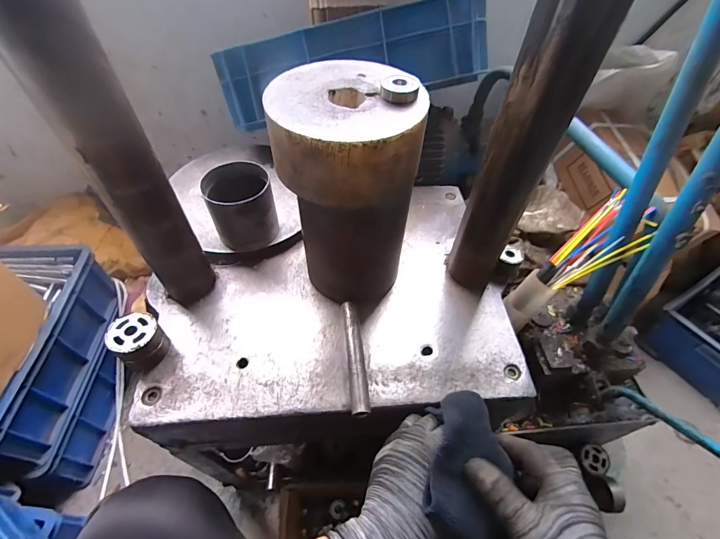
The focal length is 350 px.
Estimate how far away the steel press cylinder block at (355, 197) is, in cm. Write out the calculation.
Edge pixels: (341, 60), (341, 304)
True span ≈ 28.7 cm
Apparent span = 304 − 60 = 244 px
Depth = focal length × true span ÷ apparent span = 350 × 28.7 ÷ 244 = 41.2 cm
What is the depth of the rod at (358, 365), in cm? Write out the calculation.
Edge pixels: (352, 304), (361, 416)
True span ≈ 13.6 cm
Apparent span = √((361 − 352)² + (416 − 304)²) = 112 px
Depth = focal length × true span ÷ apparent span = 350 × 13.6 ÷ 112 = 42.5 cm
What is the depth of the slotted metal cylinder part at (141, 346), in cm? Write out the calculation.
Edge pixels: (116, 319), (160, 362)
True span ≈ 7.3 cm
Apparent span = √((160 − 116)² + (362 − 319)²) = 62 px
Depth = focal length × true span ÷ apparent span = 350 × 7.3 ÷ 62 = 41.2 cm
